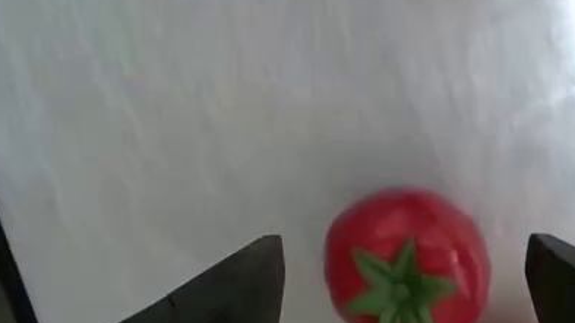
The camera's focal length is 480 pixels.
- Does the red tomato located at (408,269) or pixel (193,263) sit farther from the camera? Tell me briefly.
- That would be pixel (193,263).
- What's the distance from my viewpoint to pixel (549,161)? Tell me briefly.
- About 20.4 centimetres from the camera.
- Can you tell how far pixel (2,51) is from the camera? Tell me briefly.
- About 33.1 centimetres from the camera.
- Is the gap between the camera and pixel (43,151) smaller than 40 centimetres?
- yep
